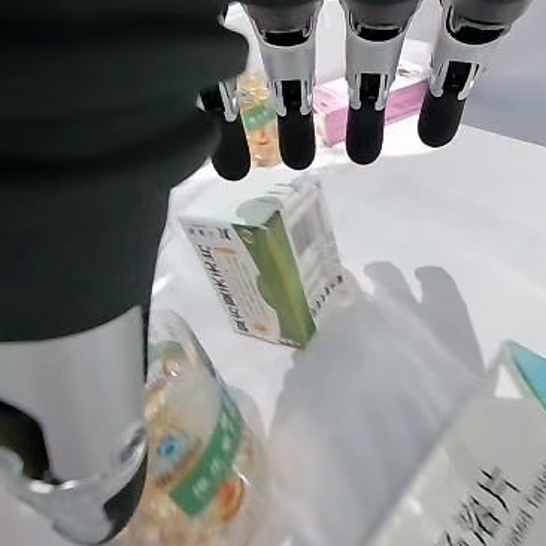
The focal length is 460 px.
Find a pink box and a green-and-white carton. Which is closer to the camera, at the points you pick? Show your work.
Pink box: pixel (409, 90), depth: about 38.1 cm
Green-and-white carton: pixel (260, 231), depth: about 16.8 cm
Depths: 16.8 < 38.1
Closer to the camera: green-and-white carton
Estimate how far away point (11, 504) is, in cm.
17.1
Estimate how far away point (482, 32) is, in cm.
12.3
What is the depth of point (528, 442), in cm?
11.8
